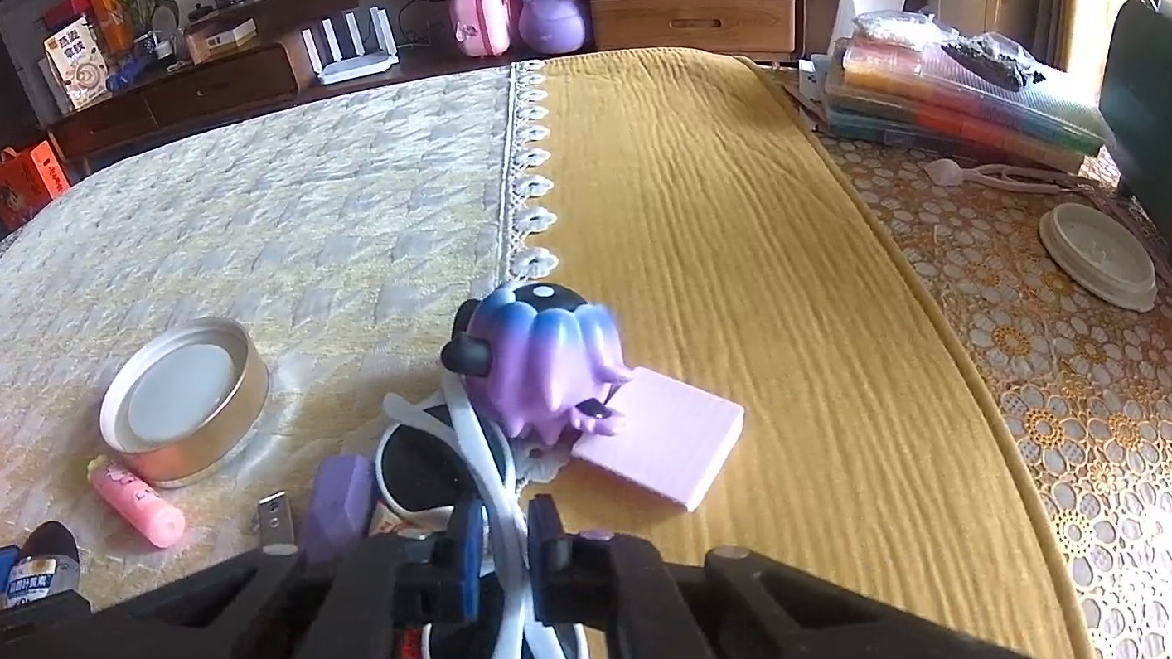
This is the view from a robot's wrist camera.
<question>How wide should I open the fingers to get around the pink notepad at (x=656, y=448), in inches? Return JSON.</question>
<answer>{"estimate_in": 1.4}</answer>
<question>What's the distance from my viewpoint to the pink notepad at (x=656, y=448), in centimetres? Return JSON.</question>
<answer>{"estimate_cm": 18.0}</answer>
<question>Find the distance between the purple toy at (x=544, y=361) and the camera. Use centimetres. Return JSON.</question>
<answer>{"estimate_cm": 17.1}</answer>
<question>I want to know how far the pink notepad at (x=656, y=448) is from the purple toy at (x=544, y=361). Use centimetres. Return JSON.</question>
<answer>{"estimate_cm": 4.4}</answer>
